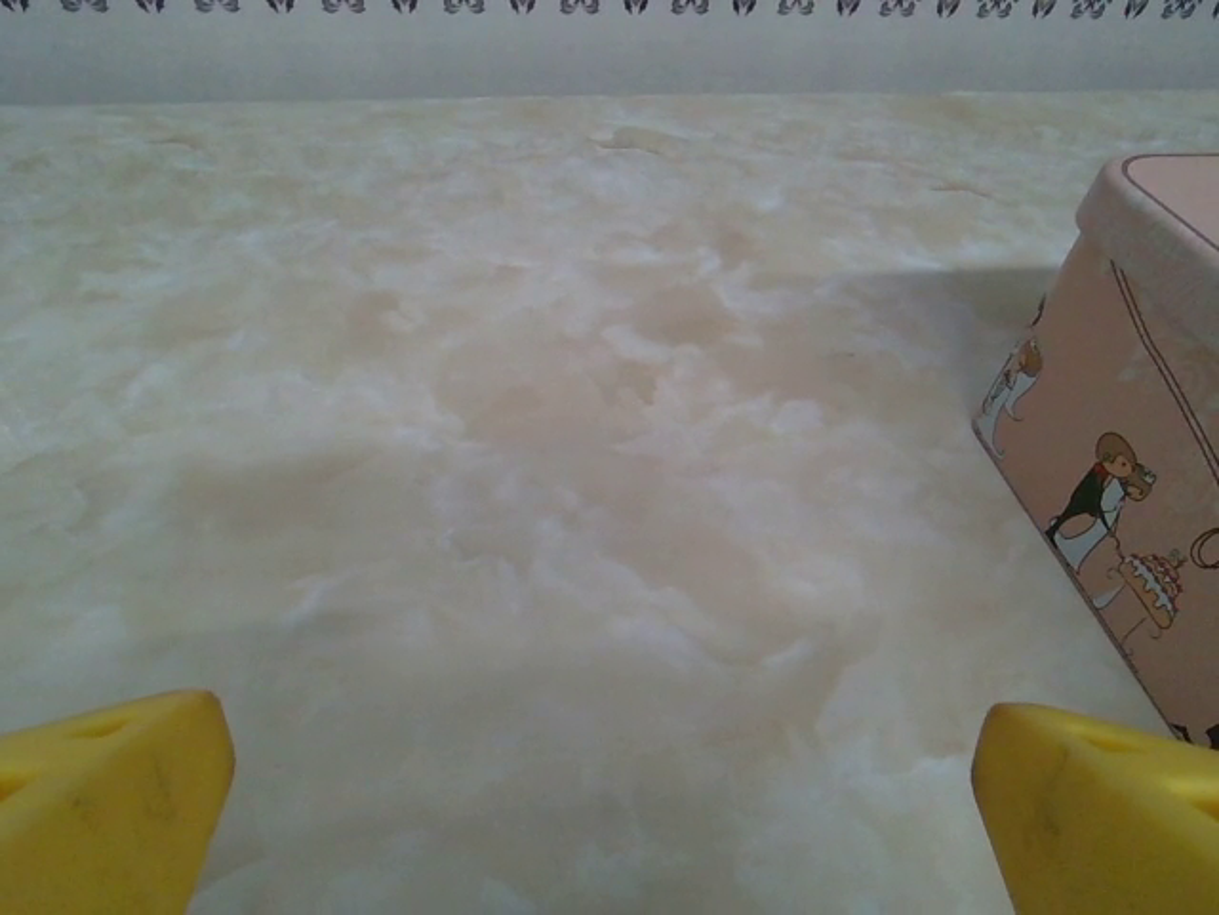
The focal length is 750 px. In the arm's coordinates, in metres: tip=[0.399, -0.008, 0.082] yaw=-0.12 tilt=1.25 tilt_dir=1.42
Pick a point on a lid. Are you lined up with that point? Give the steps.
Lid: at (1149, 210)
Going straight down, the gripper lands at: (575, 901)
Gap right in the picture ≈ 0.123 m
Gap up in the picture ≈ 0.118 m
Picture right, in the arm's axes = (cos(yaw), sin(yaw)) = (cos(-0.12), sin(-0.12)) = (0.993, -0.120)
Picture up, in the arm's axes = (-sin(yaw), cos(yaw)) = (0.120, 0.993)
Move = gap right × picture right + gap up × picture up = 0.123 × (0.993, -0.120) + 0.118 × (0.120, 0.993) = (0.136, 0.102) m
Target = tip + move = (0.399, -0.008) + (0.136, 0.102) = (0.535, 0.094) m
Length of the move = √(0.136² + 0.102²) = 0.170 m
Lined up (within 0.02 m)? 0.170 ≥ 0.02, so no
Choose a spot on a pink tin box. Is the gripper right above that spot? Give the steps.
Pink tin box: at (1098, 418)
Going straight down, the gripper lands at: (575, 901)
Gap right in the picture ≈ 0.126 m
Gap up in the picture ≈ 0.099 m
Picture right, in the arm's axes = (cos(yaw), sin(yaw)) = (cos(-0.12), sin(-0.12)) = (0.993, -0.120)
Picture up, in the arm's axes = (-sin(yaw), cos(yaw)) = (0.120, 0.993)
Move = gap right × picture right + gap up × picture up = 0.126 × (0.993, -0.120) + 0.099 × (0.120, 0.993) = (0.137, 0.083) m
Target = tip + move = (0.399, -0.008) + (0.137, 0.083) = (0.536, 0.075) m
Length of the move = √(0.137² + 0.083²) = 0.160 m
Lined up (within 0.02 m)? 0.160 ≥ 0.02, so no
